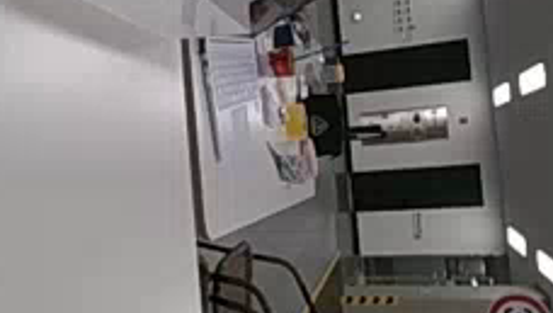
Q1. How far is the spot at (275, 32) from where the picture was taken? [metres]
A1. Around 1.551 metres.

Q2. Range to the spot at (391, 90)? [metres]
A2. I'd say 7.150 metres.

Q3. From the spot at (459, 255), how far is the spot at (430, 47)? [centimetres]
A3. Approximately 269.1 centimetres.

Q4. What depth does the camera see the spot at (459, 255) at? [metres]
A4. The depth is 6.988 metres.

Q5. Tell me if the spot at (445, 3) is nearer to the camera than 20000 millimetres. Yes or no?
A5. Yes.

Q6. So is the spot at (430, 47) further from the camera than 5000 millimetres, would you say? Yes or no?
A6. Yes.

